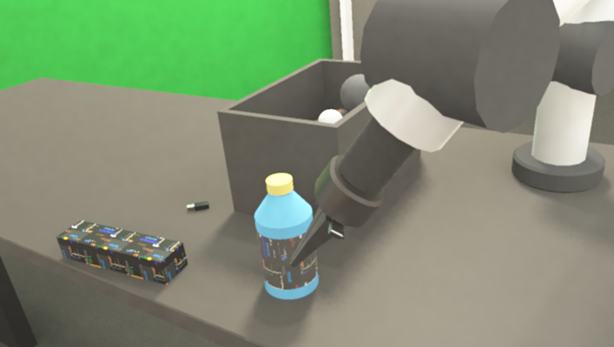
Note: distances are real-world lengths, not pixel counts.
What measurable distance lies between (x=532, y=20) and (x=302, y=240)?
0.963ft

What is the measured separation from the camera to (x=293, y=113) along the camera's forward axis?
3.028 feet

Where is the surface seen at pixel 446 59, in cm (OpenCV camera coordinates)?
(9.6, -7.8, 36.1)

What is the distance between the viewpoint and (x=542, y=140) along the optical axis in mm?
816

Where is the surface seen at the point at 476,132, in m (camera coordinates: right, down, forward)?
(0.334, -0.081, 1.042)

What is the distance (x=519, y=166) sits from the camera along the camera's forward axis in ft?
2.745

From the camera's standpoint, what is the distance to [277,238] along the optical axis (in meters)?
0.596

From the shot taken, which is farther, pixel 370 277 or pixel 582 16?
pixel 582 16

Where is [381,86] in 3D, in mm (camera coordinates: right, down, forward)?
(60, -70, 421)

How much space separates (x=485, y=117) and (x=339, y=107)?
64.2 centimetres

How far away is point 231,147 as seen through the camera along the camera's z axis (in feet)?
2.571

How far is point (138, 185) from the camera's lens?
0.959 m

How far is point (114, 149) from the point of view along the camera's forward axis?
3.704 ft

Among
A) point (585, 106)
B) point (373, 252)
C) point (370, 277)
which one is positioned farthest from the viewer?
point (585, 106)

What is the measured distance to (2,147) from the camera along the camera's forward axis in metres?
1.200

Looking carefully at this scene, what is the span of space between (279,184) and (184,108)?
82.9 centimetres

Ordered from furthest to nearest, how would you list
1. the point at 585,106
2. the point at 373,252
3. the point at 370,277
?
1. the point at 585,106
2. the point at 373,252
3. the point at 370,277

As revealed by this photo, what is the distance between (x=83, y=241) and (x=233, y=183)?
23.1cm

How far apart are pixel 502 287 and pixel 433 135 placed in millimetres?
296

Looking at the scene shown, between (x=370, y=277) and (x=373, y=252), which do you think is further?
(x=373, y=252)

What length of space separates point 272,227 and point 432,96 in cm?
27.1

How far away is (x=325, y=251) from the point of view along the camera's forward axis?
2.362ft
